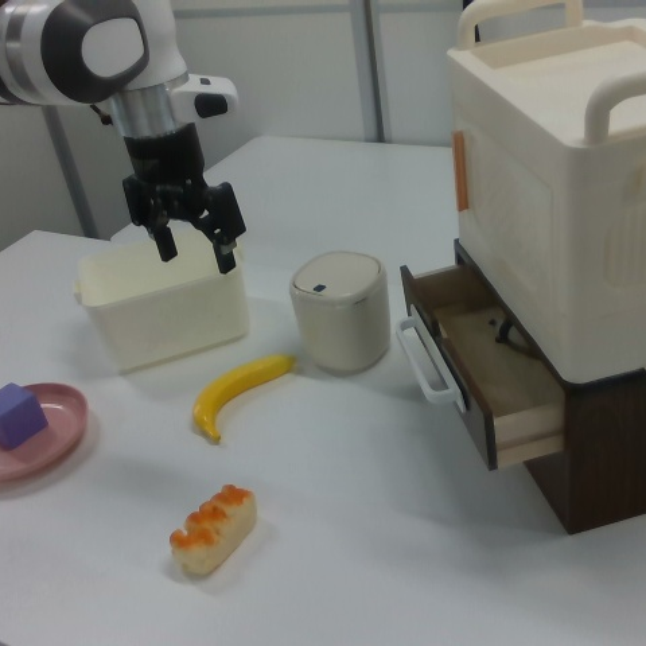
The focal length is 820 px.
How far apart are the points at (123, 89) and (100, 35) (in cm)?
9.3
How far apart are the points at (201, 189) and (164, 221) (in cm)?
9.9
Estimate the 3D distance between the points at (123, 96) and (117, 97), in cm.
0.7
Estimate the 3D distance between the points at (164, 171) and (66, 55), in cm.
17.3
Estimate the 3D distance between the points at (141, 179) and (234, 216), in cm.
10.3
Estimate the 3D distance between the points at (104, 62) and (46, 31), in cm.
5.2
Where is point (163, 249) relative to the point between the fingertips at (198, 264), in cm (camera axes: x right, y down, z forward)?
-4.3, -1.8, 0.9
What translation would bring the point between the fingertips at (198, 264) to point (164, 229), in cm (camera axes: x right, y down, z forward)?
-4.0, -4.1, 0.7
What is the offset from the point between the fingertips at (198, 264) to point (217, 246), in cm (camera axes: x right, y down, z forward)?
3.0, -1.5, -5.1
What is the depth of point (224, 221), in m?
0.859
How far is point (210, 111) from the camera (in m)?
0.826
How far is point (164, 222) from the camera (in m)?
0.946
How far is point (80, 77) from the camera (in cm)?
70.4
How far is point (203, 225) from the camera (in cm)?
87.7
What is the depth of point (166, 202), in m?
0.895
